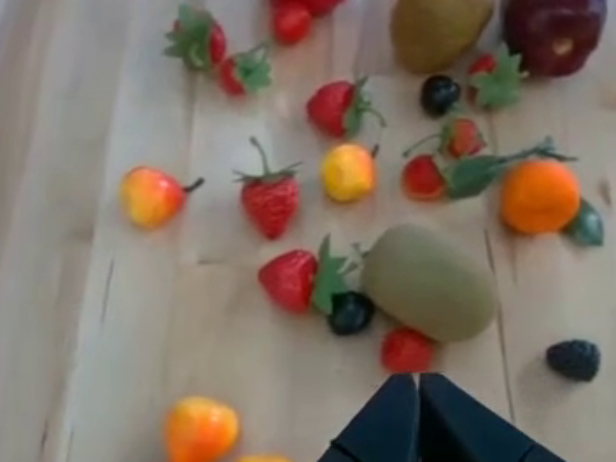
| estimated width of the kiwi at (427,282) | 0.046 m |
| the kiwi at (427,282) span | 0.069 m |
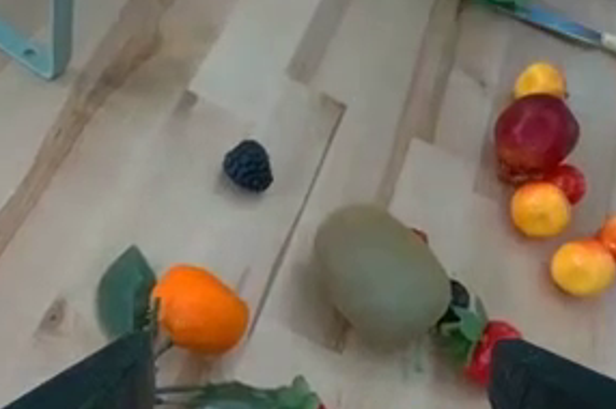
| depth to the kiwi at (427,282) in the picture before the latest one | 0.278 m |
